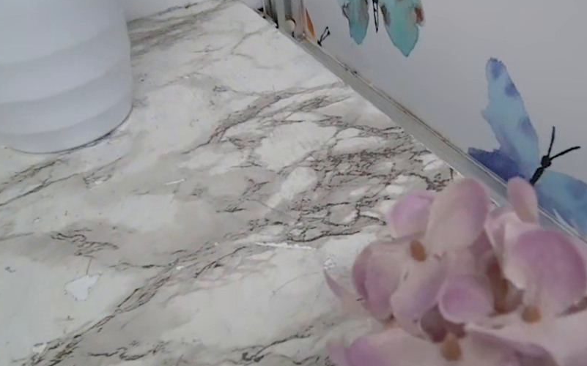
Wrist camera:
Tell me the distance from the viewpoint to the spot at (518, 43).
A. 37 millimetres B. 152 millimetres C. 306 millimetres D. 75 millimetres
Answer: C. 306 millimetres
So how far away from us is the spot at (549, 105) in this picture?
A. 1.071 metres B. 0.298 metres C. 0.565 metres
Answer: B. 0.298 metres
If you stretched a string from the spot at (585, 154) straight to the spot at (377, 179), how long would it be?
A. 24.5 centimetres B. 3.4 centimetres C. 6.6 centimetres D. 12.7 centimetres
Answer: D. 12.7 centimetres
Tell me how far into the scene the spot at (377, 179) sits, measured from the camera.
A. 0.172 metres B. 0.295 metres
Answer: B. 0.295 metres
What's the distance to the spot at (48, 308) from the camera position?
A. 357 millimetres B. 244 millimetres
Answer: B. 244 millimetres
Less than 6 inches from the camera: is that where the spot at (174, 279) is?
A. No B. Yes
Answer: A. No
